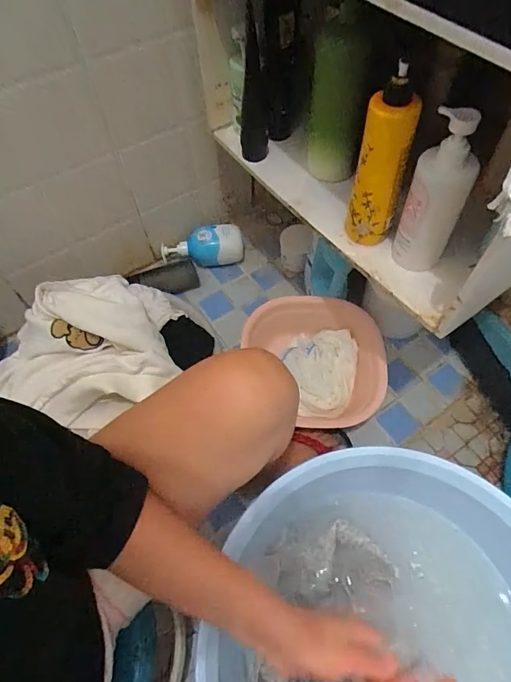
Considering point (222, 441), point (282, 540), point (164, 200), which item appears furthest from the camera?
point (164, 200)

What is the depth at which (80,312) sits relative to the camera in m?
0.602

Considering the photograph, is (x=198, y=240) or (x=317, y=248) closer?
(x=317, y=248)

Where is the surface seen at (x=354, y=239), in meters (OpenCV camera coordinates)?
(0.145, -0.150, 0.593)

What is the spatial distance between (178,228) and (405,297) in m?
0.656

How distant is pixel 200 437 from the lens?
361 mm

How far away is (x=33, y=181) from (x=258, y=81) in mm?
415

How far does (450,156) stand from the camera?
1.478 ft

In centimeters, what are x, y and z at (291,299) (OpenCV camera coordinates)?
(7.6, -8.7, 84.6)

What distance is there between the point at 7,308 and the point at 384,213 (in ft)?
2.575

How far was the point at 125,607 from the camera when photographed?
436 mm

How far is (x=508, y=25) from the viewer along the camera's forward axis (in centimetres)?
56.9

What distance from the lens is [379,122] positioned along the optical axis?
0.446 meters

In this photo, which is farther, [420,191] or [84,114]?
[84,114]

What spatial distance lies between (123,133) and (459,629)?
2.936 feet

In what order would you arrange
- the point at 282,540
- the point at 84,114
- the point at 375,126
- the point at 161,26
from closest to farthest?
the point at 375,126
the point at 282,540
the point at 161,26
the point at 84,114

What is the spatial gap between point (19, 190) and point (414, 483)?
0.782 meters

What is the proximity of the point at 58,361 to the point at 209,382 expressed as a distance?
1.162ft

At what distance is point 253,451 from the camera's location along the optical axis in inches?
14.50

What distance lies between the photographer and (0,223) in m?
0.733

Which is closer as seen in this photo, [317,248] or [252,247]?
[317,248]

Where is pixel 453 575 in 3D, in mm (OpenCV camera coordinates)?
(245, 291, 499)

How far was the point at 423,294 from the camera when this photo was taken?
1.893ft
